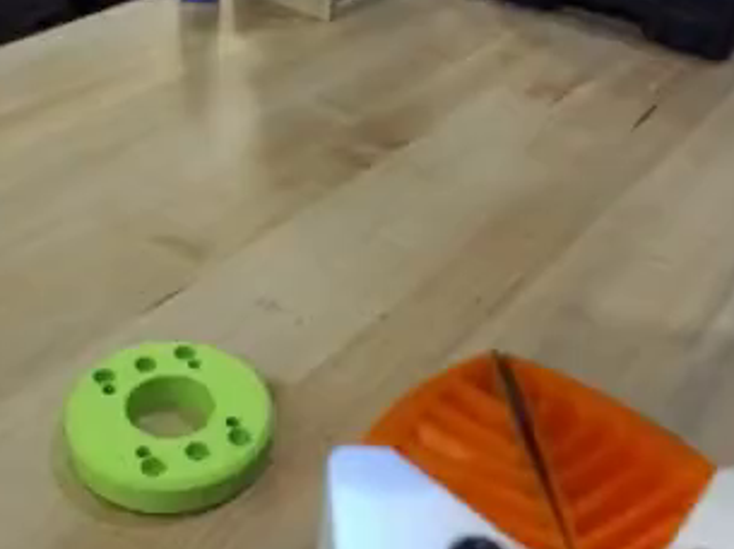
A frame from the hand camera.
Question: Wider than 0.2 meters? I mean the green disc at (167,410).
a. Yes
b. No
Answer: b

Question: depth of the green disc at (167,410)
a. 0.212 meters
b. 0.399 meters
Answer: b

